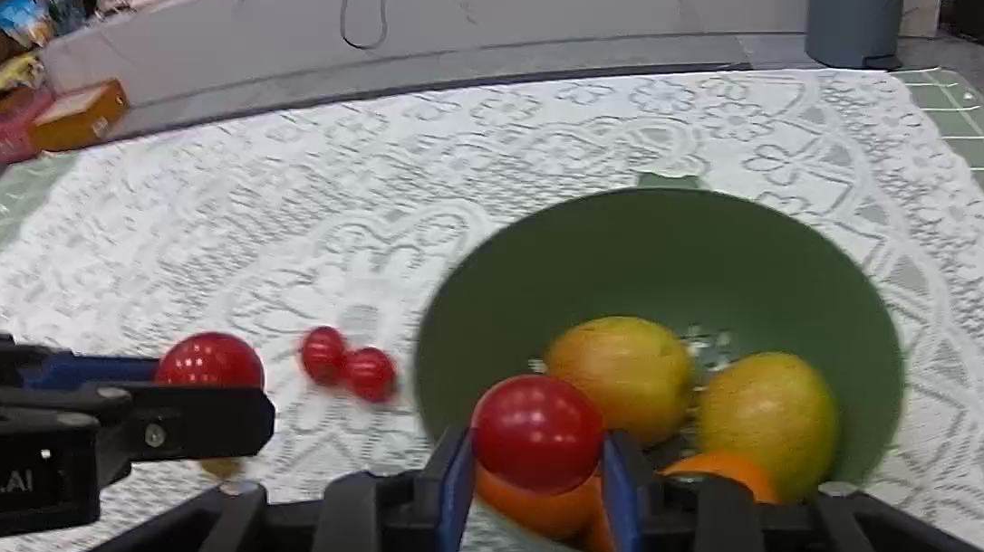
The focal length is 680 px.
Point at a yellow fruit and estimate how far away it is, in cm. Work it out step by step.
Position in the image: (632, 366)
Opposite edges: (581, 325), (682, 420)
Apparent size = sqrt((682 - 581)^2 + (420 - 325)^2) = 139 px
Physical size: about 6.1 cm
Depth = focal length * physical size / apparent size = 680 * 6.1 / 139 = 29.8 cm
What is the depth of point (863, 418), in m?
0.25
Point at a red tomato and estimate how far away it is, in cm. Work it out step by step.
Position in the image: (537, 432)
Opposite edges: (522, 489), (550, 378)
Apparent size = sqrt((550 - 522)^2 + (489 - 378)^2) = 114 px
Physical size: about 2.5 cm
Depth = focal length * physical size / apparent size = 680 * 2.5 / 114 = 14.9 cm
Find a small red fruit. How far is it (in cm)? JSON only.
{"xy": [366, 370], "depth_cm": 34.9}
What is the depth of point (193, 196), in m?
0.56
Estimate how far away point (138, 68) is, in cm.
181.0
